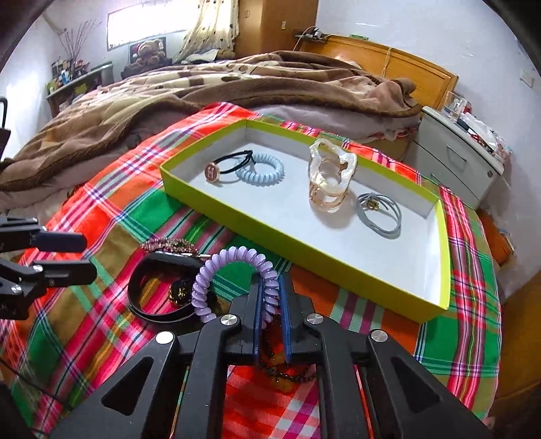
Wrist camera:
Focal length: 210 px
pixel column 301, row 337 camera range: 7.2 centimeters
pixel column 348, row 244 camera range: 17.3 centimeters
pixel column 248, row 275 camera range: 15.0 centimeters
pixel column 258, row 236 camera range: 15.5 centimeters
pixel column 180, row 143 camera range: 26.2 centimeters
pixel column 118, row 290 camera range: 12.7 centimeters
